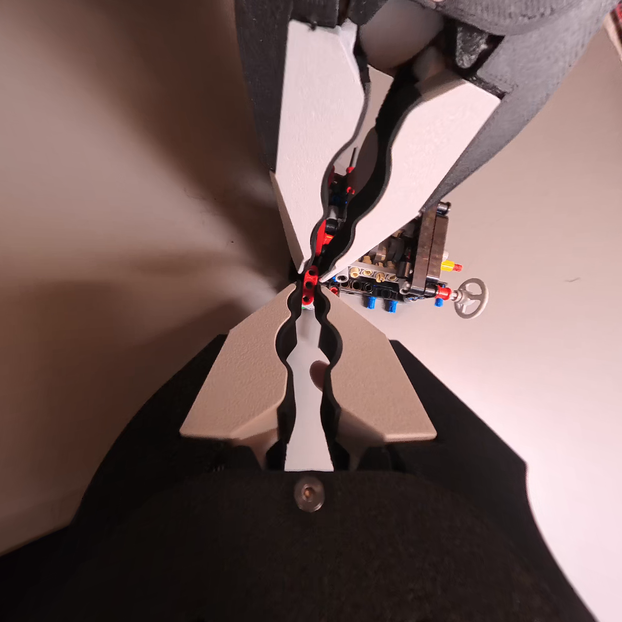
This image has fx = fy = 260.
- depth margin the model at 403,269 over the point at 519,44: 3 inches.
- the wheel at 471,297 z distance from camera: 6 inches.
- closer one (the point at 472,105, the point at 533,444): The point at 472,105.
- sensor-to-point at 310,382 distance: 7 inches.
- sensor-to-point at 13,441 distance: 6 inches.
